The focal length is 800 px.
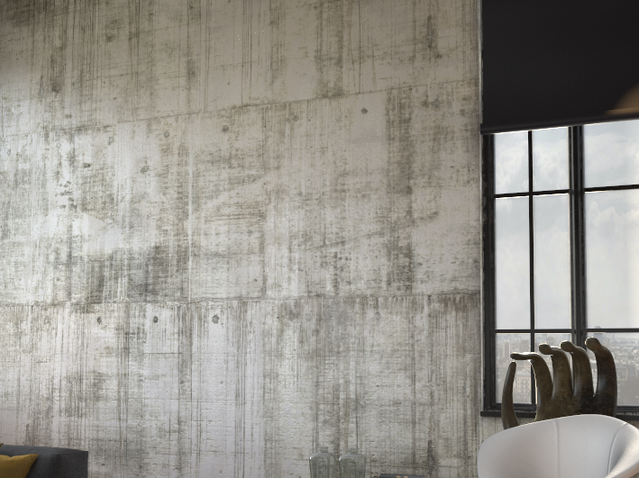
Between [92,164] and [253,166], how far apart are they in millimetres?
1680

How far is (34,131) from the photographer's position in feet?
25.8

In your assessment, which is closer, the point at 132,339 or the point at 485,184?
the point at 485,184

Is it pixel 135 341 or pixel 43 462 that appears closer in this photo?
pixel 43 462

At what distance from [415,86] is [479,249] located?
1.41 metres

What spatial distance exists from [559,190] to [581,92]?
72 cm

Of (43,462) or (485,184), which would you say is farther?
(485,184)

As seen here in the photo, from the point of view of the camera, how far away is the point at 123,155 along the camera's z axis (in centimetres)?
742

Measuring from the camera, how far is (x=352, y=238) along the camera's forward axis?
21.0 feet

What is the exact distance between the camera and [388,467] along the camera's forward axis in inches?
236

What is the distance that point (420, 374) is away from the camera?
19.7 feet

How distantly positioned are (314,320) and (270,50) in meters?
2.34

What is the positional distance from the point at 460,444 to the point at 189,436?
2.34m

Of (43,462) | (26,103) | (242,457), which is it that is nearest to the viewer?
(43,462)

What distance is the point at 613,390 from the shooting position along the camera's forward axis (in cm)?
500

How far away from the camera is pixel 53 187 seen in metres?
7.69

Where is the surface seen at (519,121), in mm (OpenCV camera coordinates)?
(1472, -865, 5899)

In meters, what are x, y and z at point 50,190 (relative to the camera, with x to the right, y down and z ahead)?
(-2.52, -0.45, 7.69)

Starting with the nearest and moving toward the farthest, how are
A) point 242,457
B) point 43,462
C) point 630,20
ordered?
point 43,462, point 630,20, point 242,457

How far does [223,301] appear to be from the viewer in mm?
6790

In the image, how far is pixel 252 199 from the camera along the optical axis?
22.4 feet

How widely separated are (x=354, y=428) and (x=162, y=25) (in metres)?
4.02

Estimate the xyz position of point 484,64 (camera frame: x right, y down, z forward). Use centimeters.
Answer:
(127, -134, 619)
